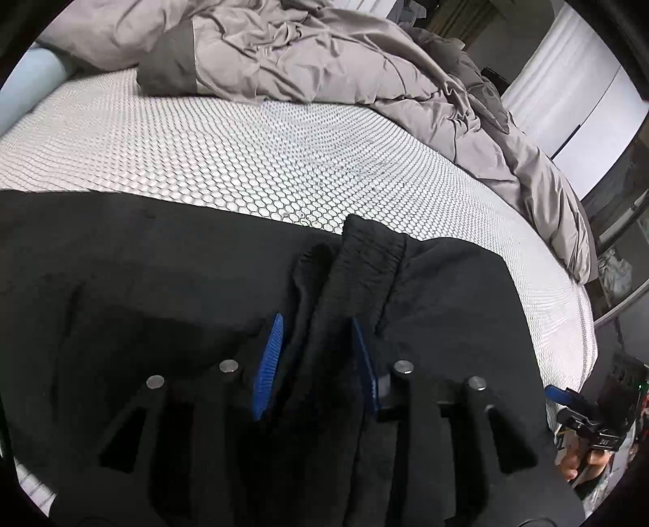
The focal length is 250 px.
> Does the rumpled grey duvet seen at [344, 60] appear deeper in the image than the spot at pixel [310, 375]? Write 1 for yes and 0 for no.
1
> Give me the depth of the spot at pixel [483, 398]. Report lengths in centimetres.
6.1
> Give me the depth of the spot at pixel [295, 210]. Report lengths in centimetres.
24.6
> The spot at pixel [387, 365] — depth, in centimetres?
8.6
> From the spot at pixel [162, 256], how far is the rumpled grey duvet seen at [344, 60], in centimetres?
48.9
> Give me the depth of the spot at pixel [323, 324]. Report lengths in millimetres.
146
